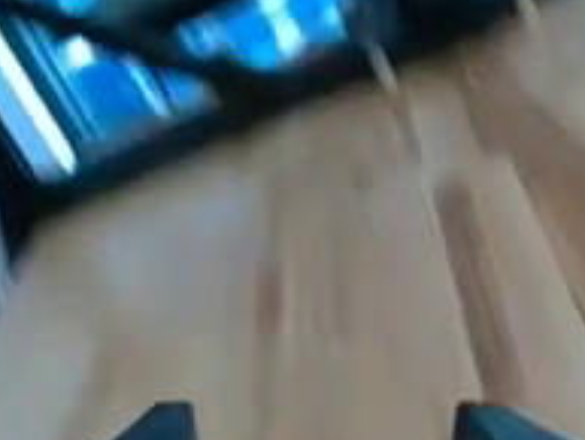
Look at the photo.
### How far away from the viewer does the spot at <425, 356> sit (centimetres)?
About 40.8 centimetres.

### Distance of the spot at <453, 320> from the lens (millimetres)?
Looks like 421 millimetres.

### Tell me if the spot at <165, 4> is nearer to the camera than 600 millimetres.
no

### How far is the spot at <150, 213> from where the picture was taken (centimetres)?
Around 71.7 centimetres.

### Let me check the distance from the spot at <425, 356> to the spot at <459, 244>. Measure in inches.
approx 3.3 inches

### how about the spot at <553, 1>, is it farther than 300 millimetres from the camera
yes

